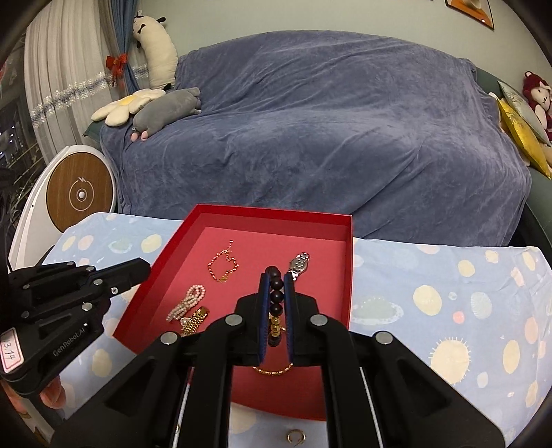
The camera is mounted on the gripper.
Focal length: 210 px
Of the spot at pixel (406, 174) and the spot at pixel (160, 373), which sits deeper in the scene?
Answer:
spot at pixel (406, 174)
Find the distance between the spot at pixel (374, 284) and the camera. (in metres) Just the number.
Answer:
0.245
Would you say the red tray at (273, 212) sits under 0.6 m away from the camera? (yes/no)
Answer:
Yes
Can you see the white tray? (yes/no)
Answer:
No
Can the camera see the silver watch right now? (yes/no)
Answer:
Yes
